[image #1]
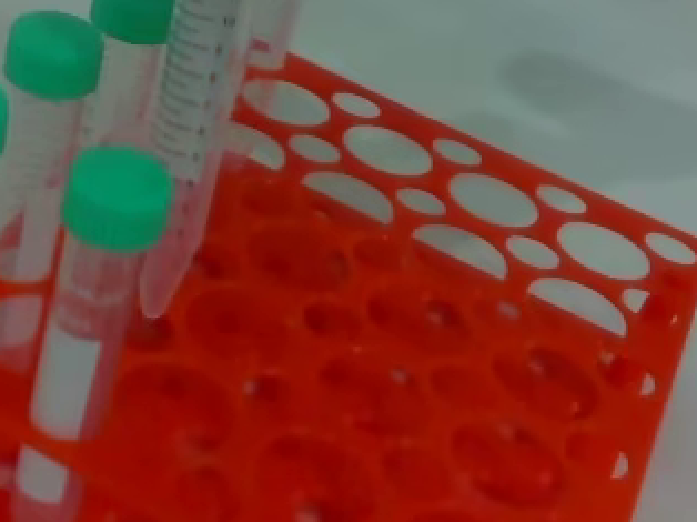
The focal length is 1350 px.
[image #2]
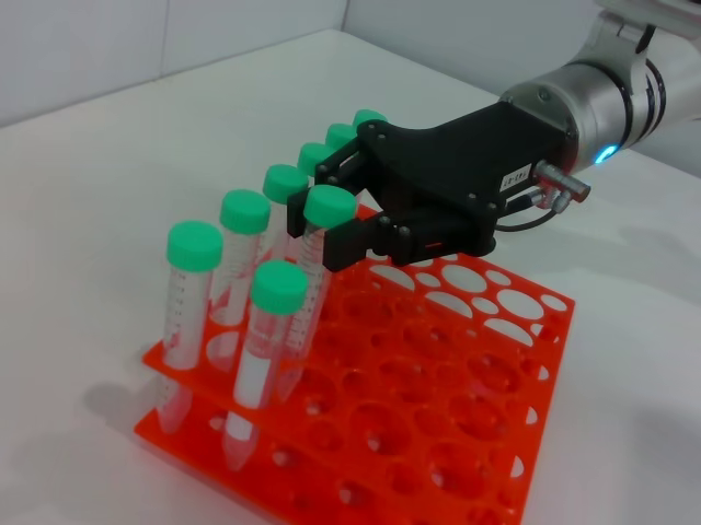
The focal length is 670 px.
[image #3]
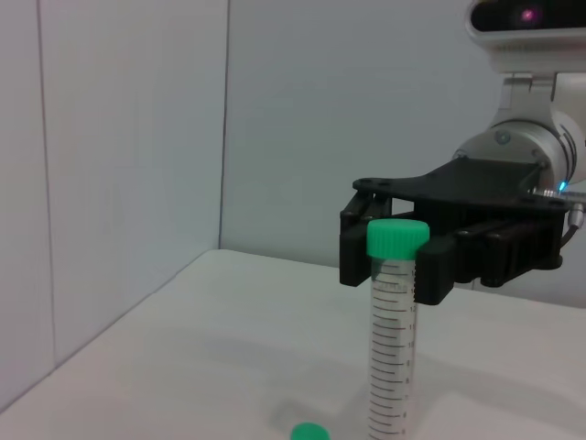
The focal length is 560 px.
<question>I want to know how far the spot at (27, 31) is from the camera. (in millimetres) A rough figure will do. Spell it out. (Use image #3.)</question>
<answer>Four hundred five millimetres.</answer>
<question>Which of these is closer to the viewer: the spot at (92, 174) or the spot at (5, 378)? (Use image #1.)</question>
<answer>The spot at (92, 174).</answer>
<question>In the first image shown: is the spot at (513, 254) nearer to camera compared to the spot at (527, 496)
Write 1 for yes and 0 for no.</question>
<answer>0</answer>
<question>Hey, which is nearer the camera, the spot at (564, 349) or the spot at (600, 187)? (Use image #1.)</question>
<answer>The spot at (564, 349).</answer>
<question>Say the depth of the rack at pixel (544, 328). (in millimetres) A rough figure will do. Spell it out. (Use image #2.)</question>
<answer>Three hundred ninety-two millimetres.</answer>
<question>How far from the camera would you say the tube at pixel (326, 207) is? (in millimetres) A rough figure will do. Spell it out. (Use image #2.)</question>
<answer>Two hundred seventy-five millimetres.</answer>
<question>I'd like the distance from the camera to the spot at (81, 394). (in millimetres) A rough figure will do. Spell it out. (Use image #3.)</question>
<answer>Four hundred eighty-seven millimetres.</answer>
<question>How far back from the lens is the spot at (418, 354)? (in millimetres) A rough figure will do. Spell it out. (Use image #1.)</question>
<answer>Three hundred forty-four millimetres.</answer>
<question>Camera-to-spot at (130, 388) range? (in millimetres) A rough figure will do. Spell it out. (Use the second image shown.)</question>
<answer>Three hundred thirty-six millimetres.</answer>
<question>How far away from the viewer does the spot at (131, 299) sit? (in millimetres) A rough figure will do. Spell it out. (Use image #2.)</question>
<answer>Three hundred eighty-nine millimetres.</answer>
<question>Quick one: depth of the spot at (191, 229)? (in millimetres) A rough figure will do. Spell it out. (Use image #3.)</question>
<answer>Seven hundred fifty-three millimetres.</answer>
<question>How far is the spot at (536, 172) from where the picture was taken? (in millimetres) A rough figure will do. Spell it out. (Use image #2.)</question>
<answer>Three hundred twenty-seven millimetres.</answer>
